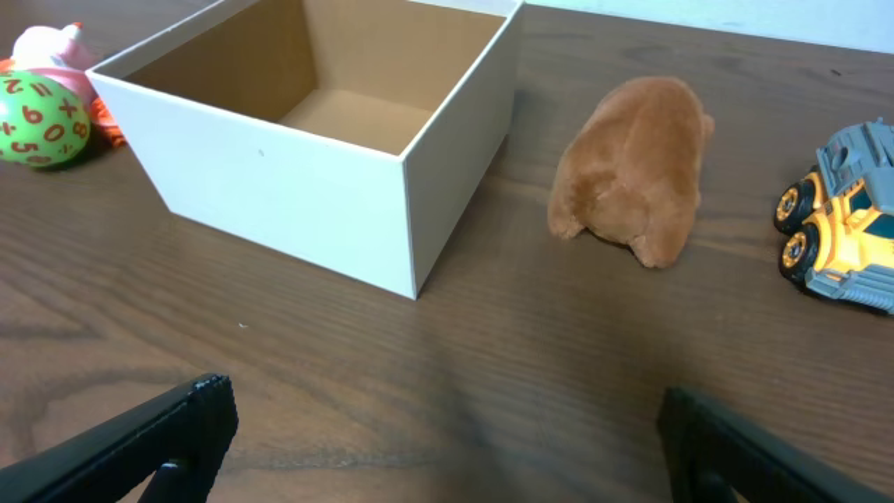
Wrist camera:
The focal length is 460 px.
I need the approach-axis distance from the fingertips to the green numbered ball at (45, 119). 24.5 centimeters
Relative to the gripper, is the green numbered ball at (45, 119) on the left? Yes
